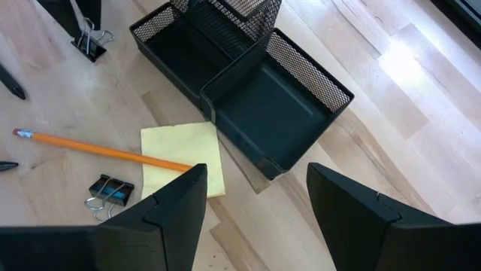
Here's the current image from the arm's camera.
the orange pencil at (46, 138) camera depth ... 23.4cm.
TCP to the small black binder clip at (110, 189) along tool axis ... 9.5cm.
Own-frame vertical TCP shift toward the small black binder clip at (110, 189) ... Down.
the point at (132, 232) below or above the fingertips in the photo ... Below.
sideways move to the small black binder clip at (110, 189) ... Left by 12.9cm.
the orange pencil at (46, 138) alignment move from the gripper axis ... Left by 19.8cm, down by 3.1cm.
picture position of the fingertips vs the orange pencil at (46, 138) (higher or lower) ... Lower.
